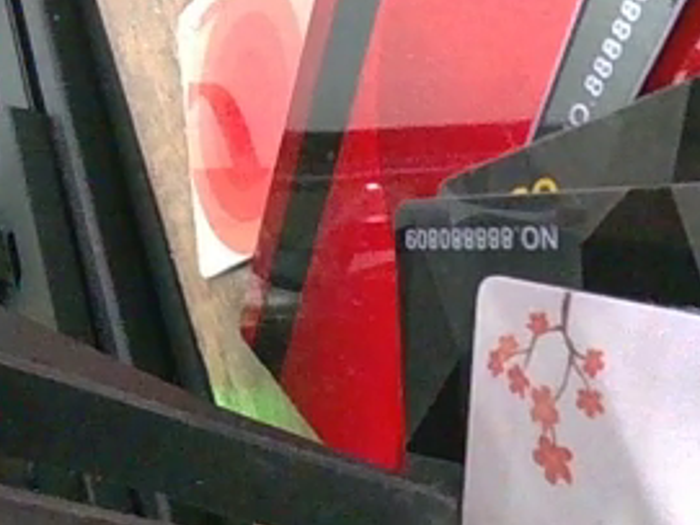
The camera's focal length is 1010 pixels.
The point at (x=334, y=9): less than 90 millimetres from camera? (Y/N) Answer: N.
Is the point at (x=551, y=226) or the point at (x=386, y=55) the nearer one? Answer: The point at (x=551, y=226).
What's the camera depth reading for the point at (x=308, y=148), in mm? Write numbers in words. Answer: One hundred sixty-six millimetres.
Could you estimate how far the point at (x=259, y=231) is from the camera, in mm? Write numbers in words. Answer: One hundred eighty-one millimetres.
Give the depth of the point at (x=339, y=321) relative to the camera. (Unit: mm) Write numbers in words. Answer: One hundred fifty-eight millimetres.
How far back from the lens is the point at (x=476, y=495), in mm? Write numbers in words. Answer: One hundred twenty-eight millimetres.
